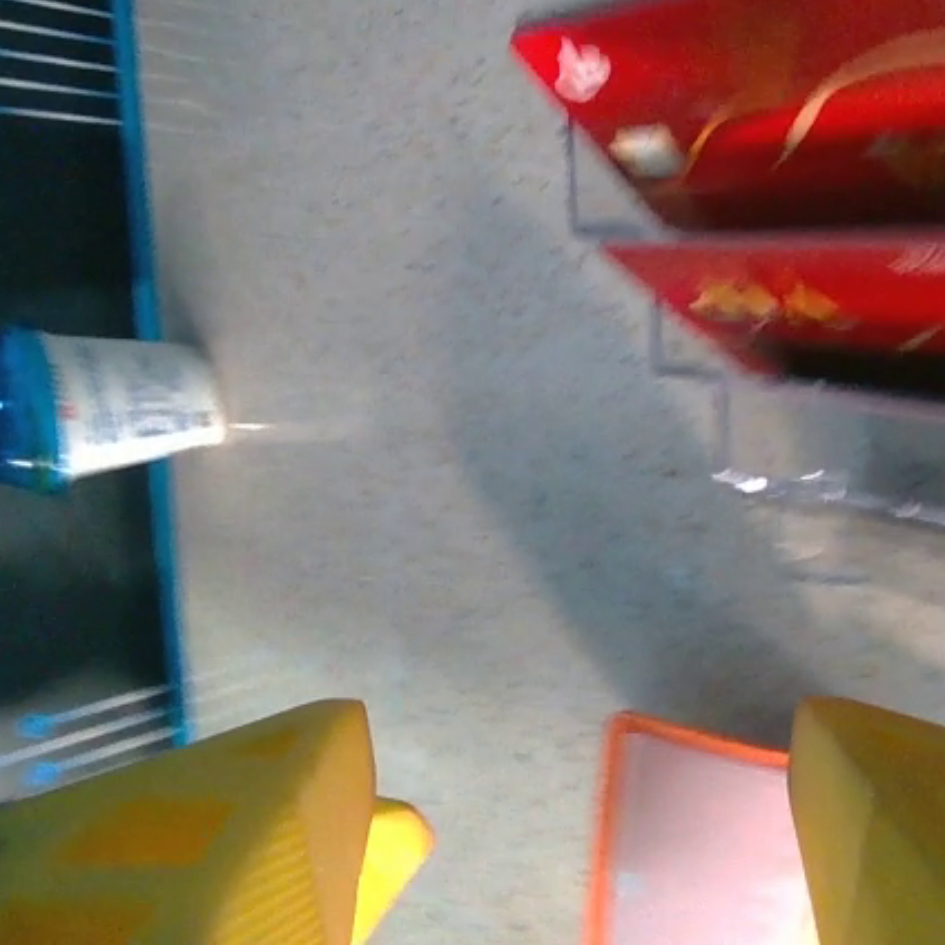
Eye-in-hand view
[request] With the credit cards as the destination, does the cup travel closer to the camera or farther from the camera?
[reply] Closer.
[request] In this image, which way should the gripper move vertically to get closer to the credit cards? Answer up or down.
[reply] Up.
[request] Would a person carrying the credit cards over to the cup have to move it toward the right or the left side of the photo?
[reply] Left.
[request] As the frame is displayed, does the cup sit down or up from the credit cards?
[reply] Down.
